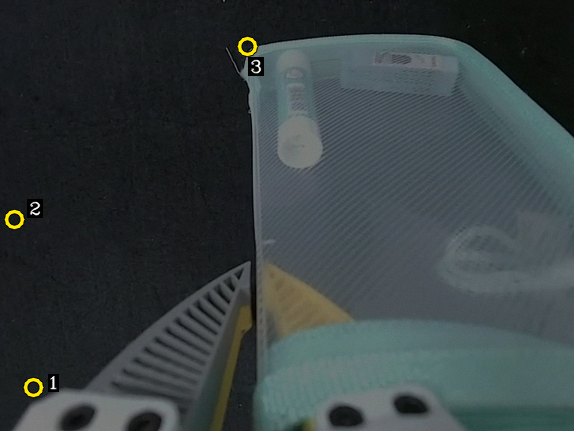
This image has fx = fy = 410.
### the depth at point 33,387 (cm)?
25.8

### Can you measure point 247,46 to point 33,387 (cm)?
24.5

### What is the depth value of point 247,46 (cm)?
20.5

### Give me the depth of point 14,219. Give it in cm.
23.1

